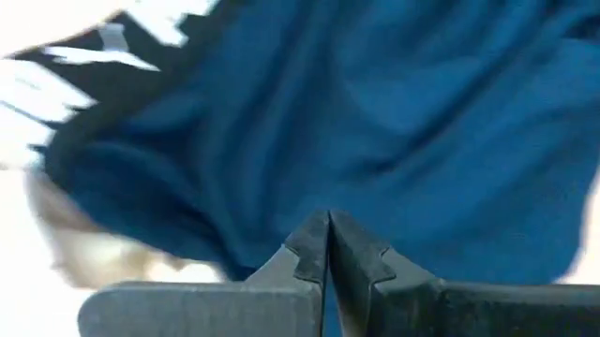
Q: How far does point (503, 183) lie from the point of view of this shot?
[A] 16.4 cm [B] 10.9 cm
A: A
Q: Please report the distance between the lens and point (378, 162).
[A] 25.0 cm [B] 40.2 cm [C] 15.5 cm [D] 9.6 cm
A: C
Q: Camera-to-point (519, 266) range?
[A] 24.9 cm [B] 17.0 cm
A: B
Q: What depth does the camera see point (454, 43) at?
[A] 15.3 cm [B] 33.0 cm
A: A
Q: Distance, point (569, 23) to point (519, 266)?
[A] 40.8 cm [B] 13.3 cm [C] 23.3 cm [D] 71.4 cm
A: B
